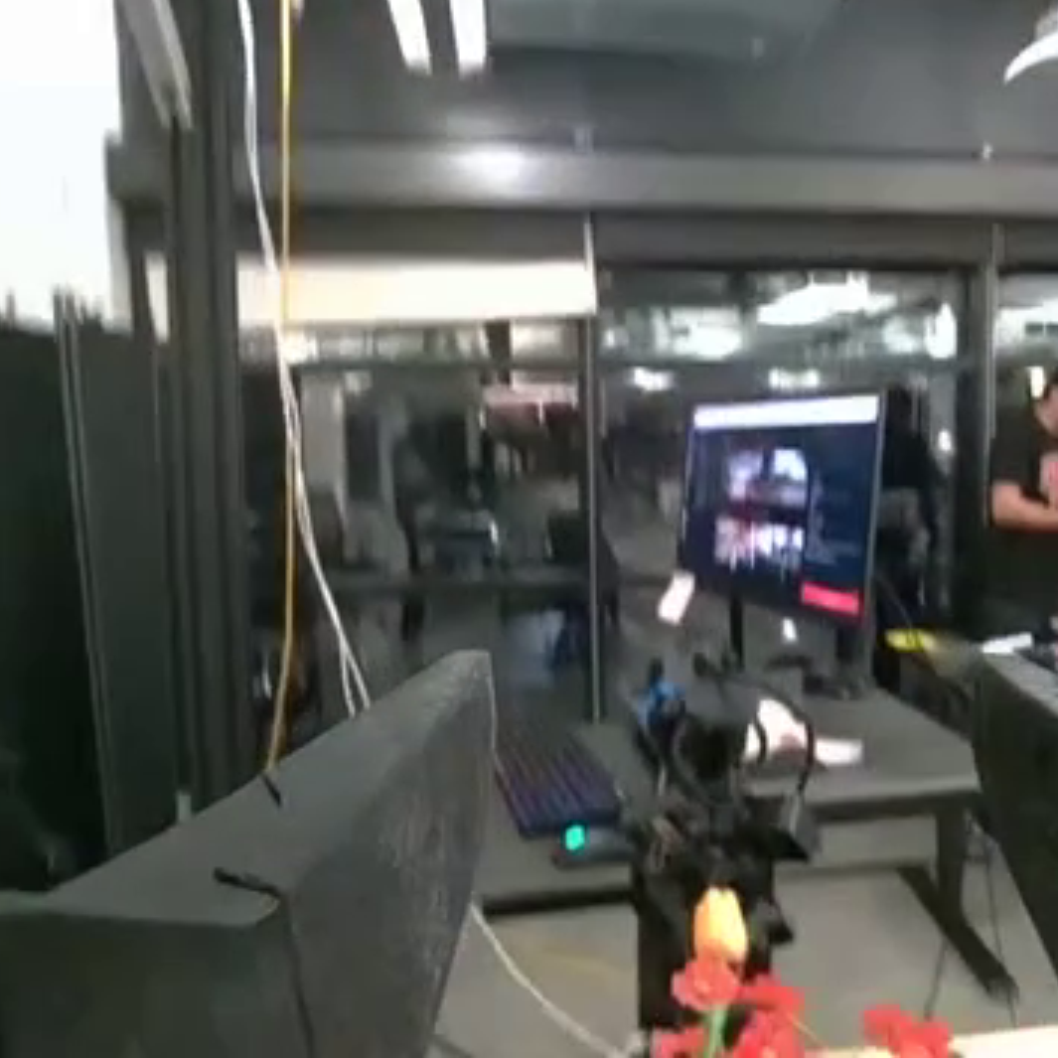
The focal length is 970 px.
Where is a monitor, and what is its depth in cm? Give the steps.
Position in the image: (779, 451)
Edges: (770, 606), (788, 401)
Size in the image = sqrt((788 - 770)^2 + (606 - 401)^2) = 206 px
Actual size: about 30.3 cm
Depth = focal length * actual size / size in the image = 970 * 30.3 / 206 = 142.7 cm
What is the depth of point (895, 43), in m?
3.488
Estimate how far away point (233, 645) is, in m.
0.645
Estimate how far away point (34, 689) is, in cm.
249.6
